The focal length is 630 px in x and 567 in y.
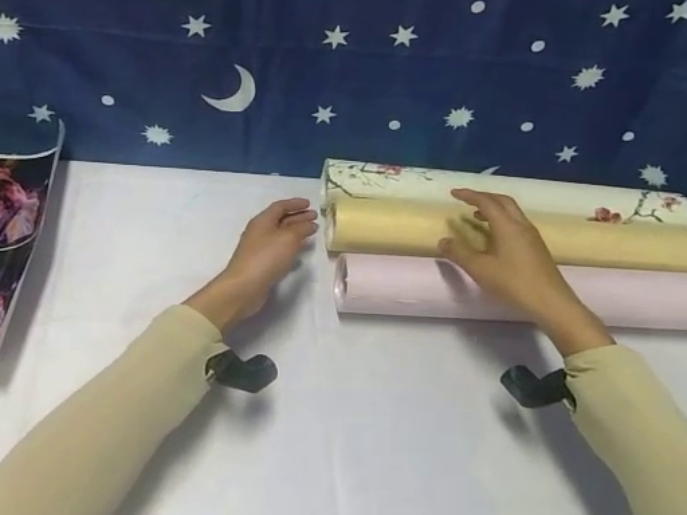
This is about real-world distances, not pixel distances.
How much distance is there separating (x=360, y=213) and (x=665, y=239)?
13.69 inches

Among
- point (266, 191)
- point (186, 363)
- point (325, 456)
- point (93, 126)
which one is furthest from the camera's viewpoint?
point (266, 191)

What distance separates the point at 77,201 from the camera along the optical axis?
68.2 centimetres

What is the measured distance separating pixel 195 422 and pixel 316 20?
0.449 metres

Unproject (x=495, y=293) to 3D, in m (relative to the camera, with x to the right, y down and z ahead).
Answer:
(0.130, 0.033, 0.576)

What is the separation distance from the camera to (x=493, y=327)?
671mm

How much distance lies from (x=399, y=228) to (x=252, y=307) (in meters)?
0.213

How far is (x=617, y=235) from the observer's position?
748mm

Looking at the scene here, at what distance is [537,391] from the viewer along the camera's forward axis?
21.96 inches

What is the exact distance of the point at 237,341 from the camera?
62.2cm

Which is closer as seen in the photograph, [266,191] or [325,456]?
[325,456]

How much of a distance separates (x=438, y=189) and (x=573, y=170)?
217 mm

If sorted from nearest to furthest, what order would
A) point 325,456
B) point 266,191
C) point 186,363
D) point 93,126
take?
point 186,363
point 325,456
point 93,126
point 266,191

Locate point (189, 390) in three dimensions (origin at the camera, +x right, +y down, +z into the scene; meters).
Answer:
(-0.115, 0.110, 0.471)

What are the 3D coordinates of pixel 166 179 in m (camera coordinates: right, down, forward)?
(-0.214, -0.103, 0.736)

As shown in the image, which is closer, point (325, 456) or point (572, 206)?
point (325, 456)

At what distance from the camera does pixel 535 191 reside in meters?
0.788

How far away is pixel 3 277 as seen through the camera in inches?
22.54

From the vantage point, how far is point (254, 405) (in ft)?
1.900

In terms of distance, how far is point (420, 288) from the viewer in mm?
631

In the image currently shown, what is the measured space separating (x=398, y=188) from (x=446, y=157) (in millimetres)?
122

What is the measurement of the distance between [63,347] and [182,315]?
0.538 feet
